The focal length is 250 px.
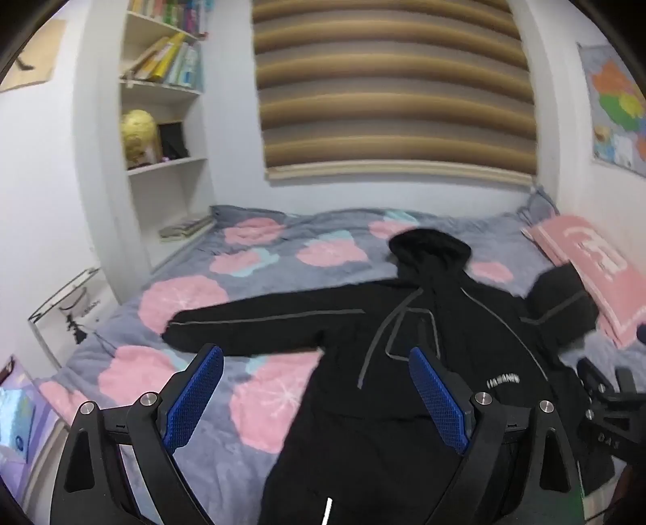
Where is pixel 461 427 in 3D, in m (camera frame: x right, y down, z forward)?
(0.046, 0.048, 0.059)

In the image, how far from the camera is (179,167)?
3.682 ft

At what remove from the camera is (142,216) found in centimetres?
91.5

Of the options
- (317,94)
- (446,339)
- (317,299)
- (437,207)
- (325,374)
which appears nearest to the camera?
(325,374)

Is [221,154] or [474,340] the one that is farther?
[221,154]

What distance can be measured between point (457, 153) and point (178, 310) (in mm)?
1263

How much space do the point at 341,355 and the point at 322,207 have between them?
34.68 inches

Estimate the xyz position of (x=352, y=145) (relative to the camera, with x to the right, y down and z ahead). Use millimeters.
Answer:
(151, -579, 989)

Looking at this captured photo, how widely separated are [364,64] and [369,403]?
120.4cm

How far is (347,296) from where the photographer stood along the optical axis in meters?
0.62

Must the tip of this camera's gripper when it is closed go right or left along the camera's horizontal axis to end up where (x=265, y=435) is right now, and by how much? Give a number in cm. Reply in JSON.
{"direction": "left", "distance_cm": 8.2}

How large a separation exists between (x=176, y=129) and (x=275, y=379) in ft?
4.08

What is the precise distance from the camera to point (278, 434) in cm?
32.4

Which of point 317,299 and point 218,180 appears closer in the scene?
point 317,299

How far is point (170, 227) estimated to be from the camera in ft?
3.48

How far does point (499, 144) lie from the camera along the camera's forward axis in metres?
0.84

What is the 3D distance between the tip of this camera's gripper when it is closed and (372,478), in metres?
0.25

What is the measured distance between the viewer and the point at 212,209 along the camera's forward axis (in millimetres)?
1230

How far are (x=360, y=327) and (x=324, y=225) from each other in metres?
0.66

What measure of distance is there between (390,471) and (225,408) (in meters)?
0.29

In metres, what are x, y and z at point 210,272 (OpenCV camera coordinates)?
(-0.380, -0.012, 0.818)

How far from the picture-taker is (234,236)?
1.11 m

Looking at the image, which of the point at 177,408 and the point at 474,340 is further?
the point at 474,340

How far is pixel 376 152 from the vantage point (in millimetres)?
989

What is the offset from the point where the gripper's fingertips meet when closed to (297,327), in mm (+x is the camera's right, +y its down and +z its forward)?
(-45, 73, 388)

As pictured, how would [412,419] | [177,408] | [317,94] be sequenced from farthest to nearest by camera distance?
[317,94]
[412,419]
[177,408]

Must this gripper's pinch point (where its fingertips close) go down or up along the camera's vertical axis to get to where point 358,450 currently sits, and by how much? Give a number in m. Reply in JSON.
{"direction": "down", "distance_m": 0.202}
